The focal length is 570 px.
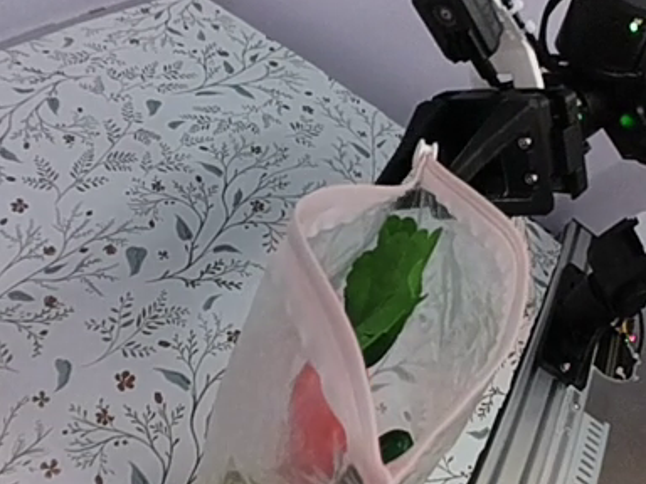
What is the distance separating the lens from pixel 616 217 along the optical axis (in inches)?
30.87

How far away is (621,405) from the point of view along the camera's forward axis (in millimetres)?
592

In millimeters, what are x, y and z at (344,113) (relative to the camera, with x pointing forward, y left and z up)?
(772, -28, 176)

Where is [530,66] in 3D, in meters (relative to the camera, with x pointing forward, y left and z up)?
(0.296, -0.116, 0.099)

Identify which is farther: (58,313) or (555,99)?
(58,313)

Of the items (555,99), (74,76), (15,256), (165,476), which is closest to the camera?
(555,99)

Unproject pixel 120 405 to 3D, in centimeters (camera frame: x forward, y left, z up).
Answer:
(40.7, 15.5, -12.4)

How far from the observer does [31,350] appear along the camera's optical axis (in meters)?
0.41

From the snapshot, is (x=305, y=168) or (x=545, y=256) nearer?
(x=305, y=168)

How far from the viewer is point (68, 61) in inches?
25.26

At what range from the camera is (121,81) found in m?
0.65

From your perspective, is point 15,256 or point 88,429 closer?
point 88,429

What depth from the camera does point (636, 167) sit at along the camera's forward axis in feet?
2.39

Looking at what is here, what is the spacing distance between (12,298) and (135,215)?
148 millimetres

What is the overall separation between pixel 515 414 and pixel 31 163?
54.3cm

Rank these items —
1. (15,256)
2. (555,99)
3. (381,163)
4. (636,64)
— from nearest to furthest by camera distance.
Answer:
(555,99) < (636,64) < (15,256) < (381,163)

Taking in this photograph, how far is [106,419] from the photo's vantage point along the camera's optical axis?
39.6 centimetres

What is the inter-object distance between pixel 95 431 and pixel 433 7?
0.36 metres

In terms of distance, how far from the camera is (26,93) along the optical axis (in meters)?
0.58

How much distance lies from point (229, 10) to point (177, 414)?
0.74 meters

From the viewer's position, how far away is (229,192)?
1.953ft

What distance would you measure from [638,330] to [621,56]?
0.49 meters

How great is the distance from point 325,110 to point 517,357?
0.41m
